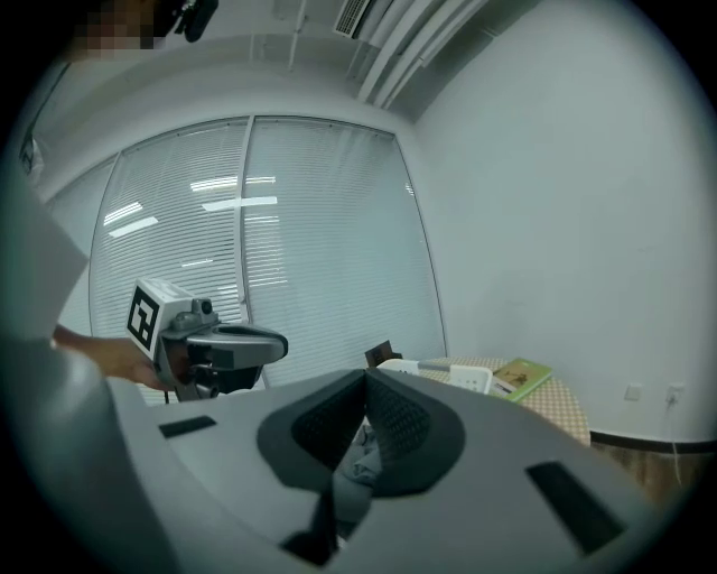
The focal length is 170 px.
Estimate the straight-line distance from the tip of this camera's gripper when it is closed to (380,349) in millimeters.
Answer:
676

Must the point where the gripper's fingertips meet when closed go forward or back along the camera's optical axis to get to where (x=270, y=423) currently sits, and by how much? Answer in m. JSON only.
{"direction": "back", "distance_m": 0.056}

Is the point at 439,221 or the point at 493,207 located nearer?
the point at 493,207

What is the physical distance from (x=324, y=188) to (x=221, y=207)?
0.549 meters

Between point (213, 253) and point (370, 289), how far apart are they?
0.795 metres

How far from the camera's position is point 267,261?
72.6cm

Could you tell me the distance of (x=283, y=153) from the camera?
2.602 feet

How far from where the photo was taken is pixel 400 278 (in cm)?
99.2

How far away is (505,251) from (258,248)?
136.5 centimetres

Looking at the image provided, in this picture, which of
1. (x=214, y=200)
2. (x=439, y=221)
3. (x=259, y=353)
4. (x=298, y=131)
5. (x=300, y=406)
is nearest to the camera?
(x=300, y=406)

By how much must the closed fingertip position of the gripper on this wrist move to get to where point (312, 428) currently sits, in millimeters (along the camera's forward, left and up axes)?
(-47, 14, -10)

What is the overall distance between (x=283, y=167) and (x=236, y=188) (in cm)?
28.2

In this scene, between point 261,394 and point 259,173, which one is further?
point 259,173

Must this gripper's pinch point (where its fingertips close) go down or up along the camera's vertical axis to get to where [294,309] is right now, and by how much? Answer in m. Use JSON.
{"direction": "down", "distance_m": 0.063}

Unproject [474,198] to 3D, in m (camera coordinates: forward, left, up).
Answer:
(0.954, -0.778, 0.587)

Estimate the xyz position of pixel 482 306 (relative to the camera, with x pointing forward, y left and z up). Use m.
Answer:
(0.976, -0.807, -0.143)

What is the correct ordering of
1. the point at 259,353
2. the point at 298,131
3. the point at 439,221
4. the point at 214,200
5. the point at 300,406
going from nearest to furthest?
the point at 300,406
the point at 259,353
the point at 214,200
the point at 298,131
the point at 439,221

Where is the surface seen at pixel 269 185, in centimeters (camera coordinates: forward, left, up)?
(75.4, 47.8, 52.4)

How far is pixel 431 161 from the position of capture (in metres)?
1.181

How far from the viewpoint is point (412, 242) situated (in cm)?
105.5

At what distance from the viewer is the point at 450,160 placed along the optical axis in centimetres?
103.6

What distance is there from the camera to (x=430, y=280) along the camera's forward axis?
1.085 meters

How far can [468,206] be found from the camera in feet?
3.280

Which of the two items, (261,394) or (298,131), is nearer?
(261,394)

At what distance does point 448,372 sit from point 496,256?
0.940 m

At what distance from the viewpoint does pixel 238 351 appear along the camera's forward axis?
0.477 feet

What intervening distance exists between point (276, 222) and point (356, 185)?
20.75 inches
